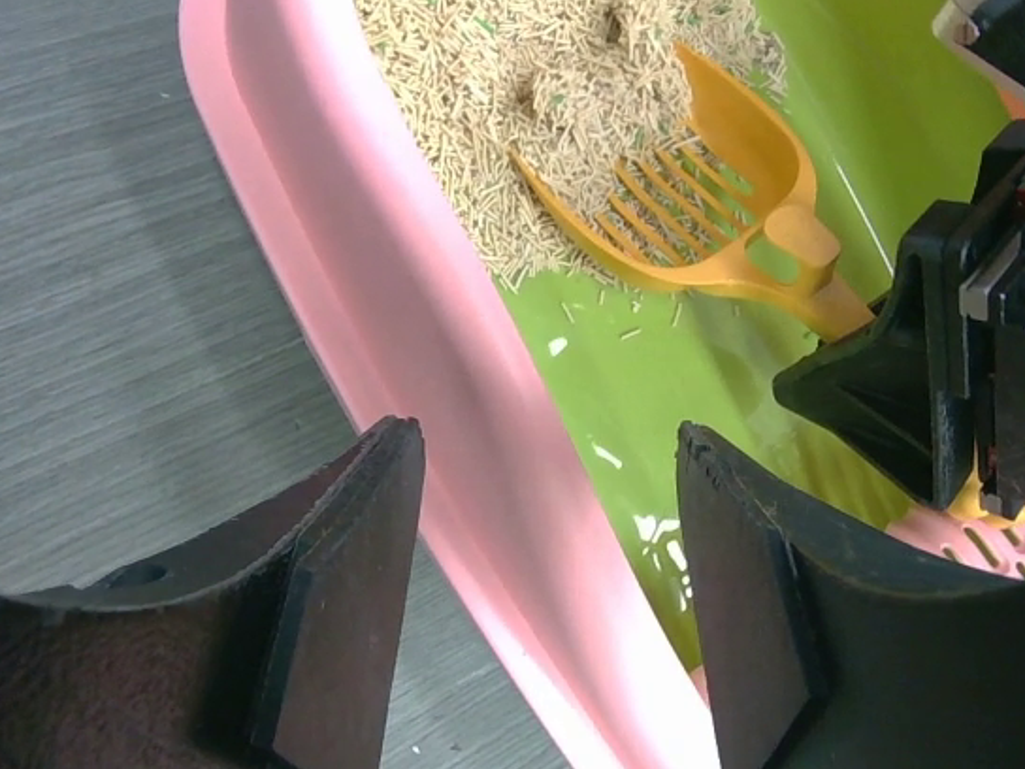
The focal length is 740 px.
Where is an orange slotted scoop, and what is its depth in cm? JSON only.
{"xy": [679, 229], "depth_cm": 31.8}
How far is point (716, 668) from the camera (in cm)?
11.5
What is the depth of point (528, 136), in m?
0.303
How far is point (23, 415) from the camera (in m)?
0.248
